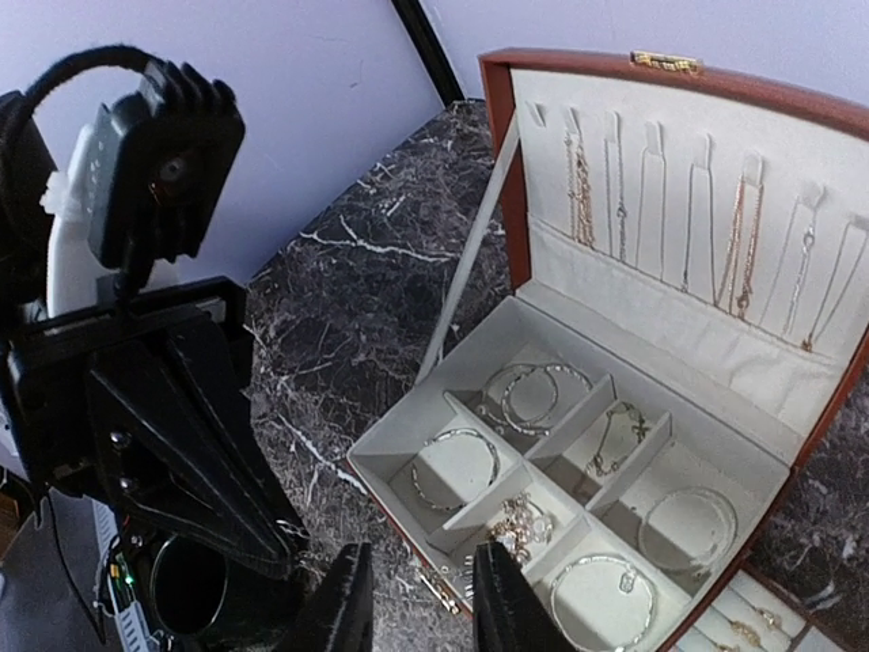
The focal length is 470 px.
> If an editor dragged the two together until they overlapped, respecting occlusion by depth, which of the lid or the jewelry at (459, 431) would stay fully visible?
The lid.
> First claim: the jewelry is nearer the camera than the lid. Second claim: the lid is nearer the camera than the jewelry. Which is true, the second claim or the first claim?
The second claim.
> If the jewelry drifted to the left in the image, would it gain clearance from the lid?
Yes.
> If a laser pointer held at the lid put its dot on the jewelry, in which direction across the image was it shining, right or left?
Left.
